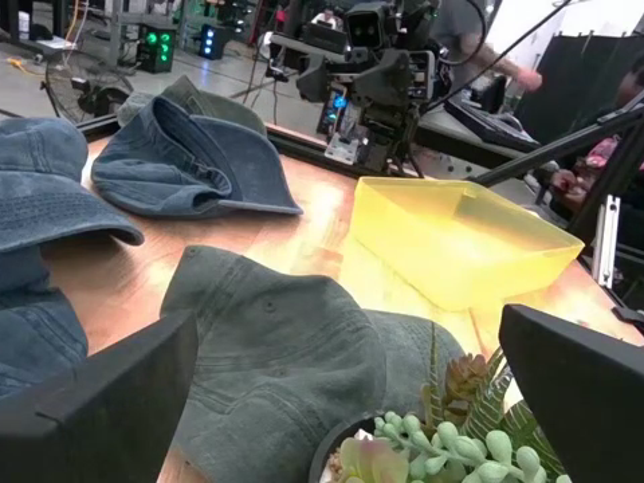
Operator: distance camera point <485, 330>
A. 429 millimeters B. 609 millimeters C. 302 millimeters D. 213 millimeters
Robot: A
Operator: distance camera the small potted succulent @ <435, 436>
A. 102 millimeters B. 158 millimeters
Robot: B
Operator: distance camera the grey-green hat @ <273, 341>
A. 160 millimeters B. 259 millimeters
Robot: B
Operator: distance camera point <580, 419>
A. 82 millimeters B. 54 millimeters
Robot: A
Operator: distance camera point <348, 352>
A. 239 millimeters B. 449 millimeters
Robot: A
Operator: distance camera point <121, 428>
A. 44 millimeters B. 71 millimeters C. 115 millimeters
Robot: B
